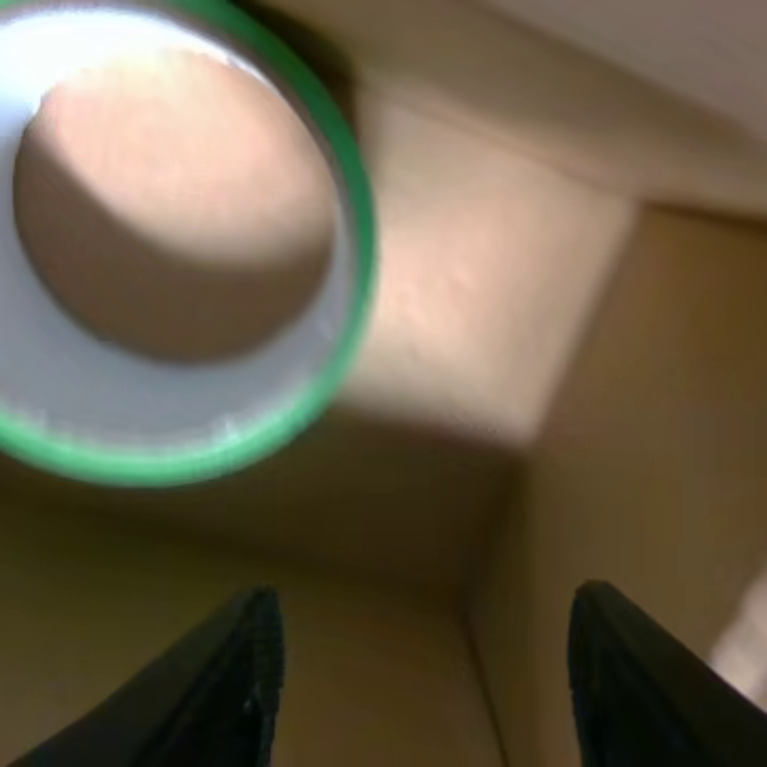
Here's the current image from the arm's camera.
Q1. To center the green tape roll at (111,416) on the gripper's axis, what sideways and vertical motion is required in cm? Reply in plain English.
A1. Correction is 6.8cm left and 0.2cm up.

